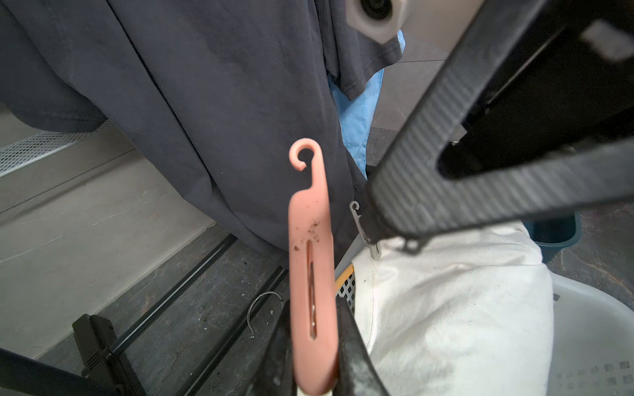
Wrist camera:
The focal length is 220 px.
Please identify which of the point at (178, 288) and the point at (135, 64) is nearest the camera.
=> the point at (135, 64)
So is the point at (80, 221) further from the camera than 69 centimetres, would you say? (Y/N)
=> N
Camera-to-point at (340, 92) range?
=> 40.6 centimetres
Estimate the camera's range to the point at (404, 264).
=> 27.1 centimetres
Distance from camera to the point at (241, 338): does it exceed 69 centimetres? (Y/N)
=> N
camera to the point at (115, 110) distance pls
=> 23.7 centimetres
